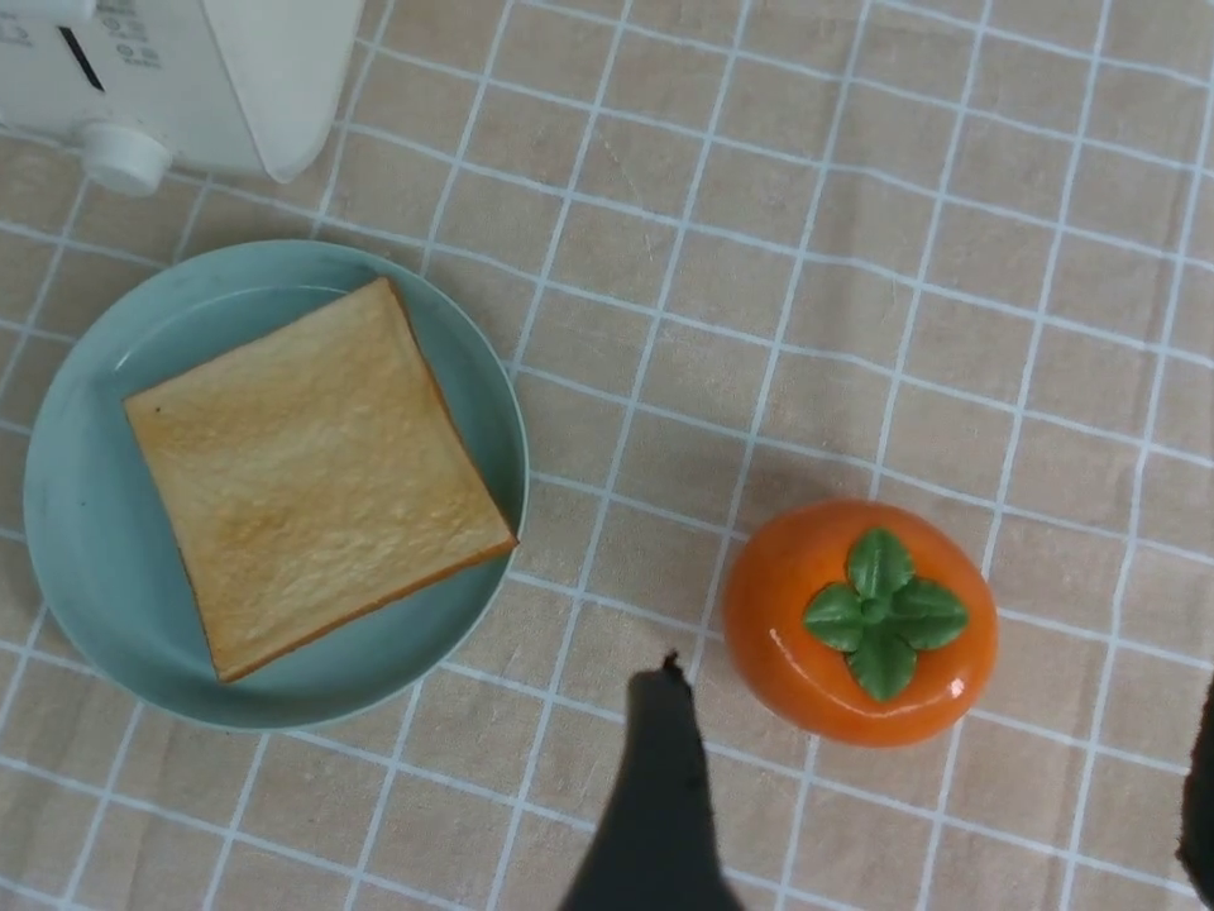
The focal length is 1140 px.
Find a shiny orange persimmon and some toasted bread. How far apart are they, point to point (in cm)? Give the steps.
Shiny orange persimmon: pixel (792, 561), depth ≈ 37.2 cm
Toasted bread: pixel (325, 497), depth ≈ 40.3 cm
Offset across the image ≈ 15.7 cm
Depth offset = 40.3 − 37.2 = 3.1 cm
Distance = √(offset across the image² + depth offset²) = √(15.7² + 3.1²) = 16.0 cm
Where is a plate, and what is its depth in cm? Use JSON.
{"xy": [240, 289], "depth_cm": 44.7}
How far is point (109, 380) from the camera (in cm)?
44.0
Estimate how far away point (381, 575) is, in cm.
39.6
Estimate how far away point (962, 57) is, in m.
0.474
